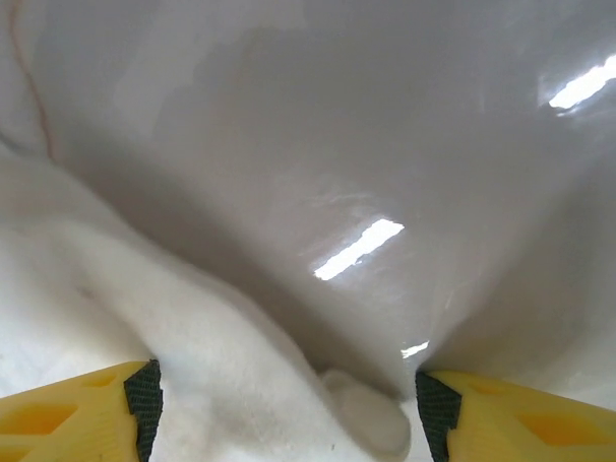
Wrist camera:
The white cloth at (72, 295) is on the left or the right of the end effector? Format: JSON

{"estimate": "left"}

